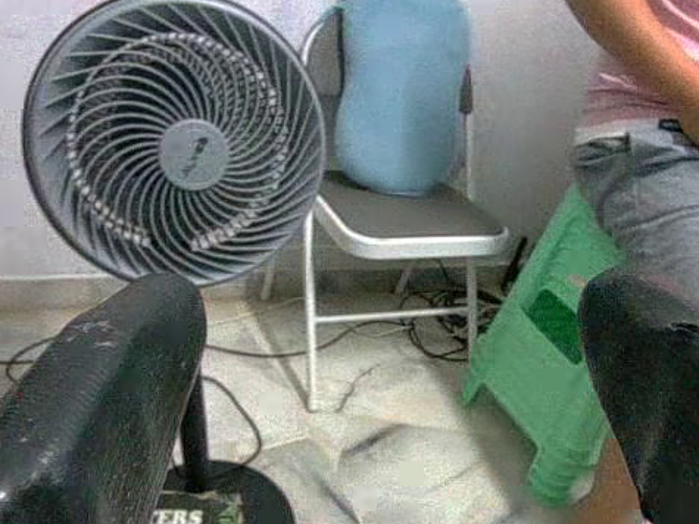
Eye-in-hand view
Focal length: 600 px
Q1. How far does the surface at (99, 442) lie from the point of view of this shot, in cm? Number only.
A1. 6.2

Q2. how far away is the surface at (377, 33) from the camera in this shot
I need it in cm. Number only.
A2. 118.0

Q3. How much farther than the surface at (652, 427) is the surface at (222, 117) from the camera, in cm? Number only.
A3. 45.2

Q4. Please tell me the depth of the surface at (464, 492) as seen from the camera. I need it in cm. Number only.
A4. 106.8

